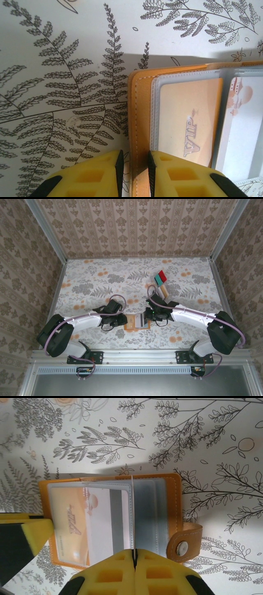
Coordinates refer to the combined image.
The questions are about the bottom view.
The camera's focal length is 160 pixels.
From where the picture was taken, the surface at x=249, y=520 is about 114 millimeters away.
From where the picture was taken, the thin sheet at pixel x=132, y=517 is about 127 millimeters away.
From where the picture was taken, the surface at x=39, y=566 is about 237 millimeters away.
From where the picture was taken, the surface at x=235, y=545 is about 121 millimeters away.
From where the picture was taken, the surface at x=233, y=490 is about 115 millimeters away.
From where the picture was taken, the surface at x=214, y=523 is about 125 millimeters away.
